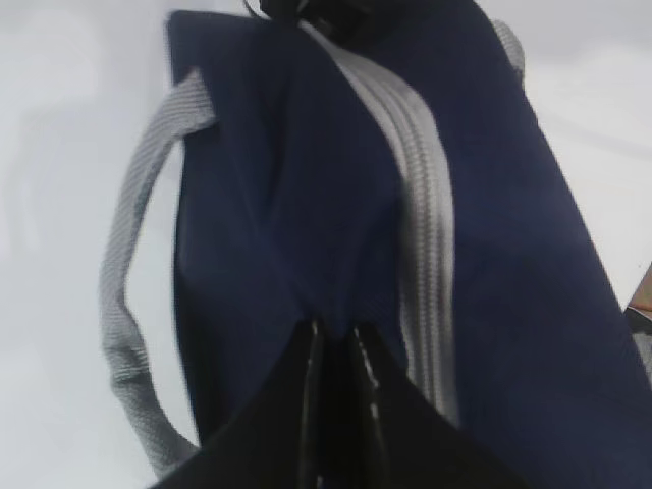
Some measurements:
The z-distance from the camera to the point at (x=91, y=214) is 374 millimeters.
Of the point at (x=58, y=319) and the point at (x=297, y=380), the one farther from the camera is the point at (x=58, y=319).
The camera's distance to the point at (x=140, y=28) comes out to 398 millimeters.
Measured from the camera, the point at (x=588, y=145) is 372 millimeters away.
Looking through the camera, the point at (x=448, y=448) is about 69 millimeters away.
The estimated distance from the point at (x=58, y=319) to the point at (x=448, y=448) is 360 millimeters.
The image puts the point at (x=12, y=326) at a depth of 361 millimeters.
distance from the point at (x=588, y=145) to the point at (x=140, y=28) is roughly 354 millimeters
